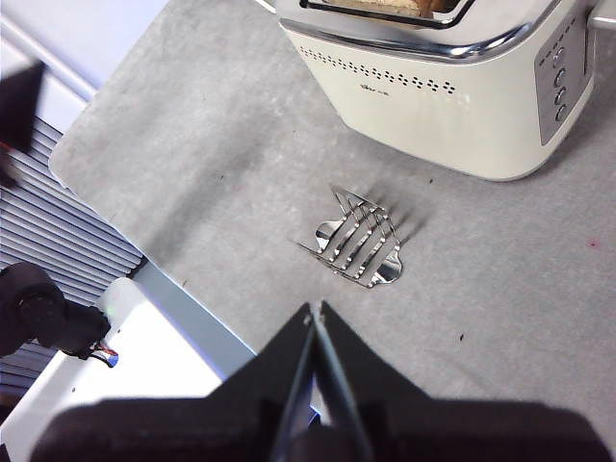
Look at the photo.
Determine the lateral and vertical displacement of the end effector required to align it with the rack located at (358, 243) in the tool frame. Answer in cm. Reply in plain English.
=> Go 4.6cm right and 11.0cm down.
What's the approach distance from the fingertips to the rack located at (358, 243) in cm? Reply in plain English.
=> Roughly 32.2cm ahead of the tips.
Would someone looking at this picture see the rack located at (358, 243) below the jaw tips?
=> No.
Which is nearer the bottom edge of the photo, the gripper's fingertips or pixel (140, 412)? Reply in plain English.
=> Pixel (140, 412) is closer to the bottom edge than the gripper's fingertips.
